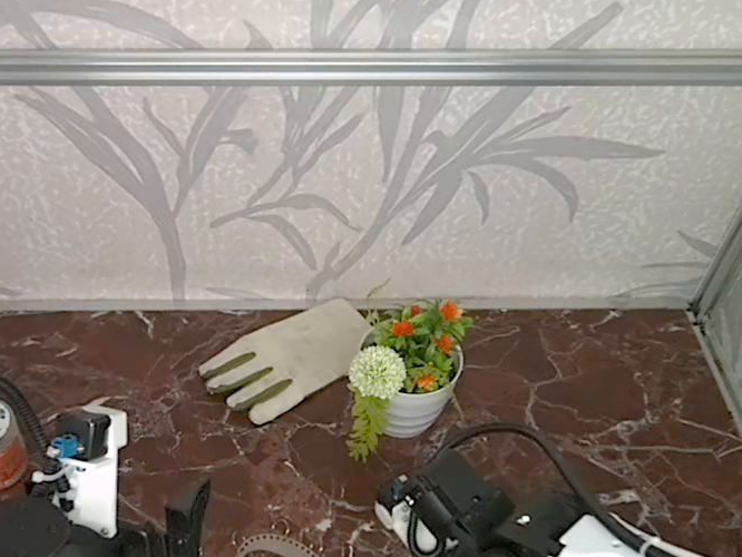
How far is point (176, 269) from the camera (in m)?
1.239
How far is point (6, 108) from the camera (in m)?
1.033
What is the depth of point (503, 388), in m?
1.155
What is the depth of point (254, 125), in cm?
105.9
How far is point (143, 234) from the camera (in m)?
1.191
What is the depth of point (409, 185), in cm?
113.2
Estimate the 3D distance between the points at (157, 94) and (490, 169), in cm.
45.7
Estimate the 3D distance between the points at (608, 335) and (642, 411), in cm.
13.9
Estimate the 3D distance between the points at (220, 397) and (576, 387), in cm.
49.9
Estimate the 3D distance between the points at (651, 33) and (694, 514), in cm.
58.3
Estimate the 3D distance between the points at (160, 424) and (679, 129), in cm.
78.4
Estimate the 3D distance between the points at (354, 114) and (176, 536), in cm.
65.5
